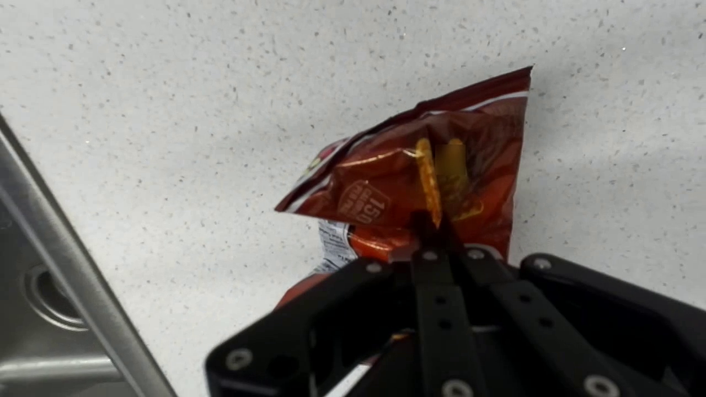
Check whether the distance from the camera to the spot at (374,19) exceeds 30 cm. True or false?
false
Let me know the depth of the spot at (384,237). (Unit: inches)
6.6 in
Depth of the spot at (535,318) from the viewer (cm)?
8.9 cm
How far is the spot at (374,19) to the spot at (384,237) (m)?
0.129 m
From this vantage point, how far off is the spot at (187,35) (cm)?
23.8 cm
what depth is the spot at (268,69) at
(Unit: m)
0.243 m
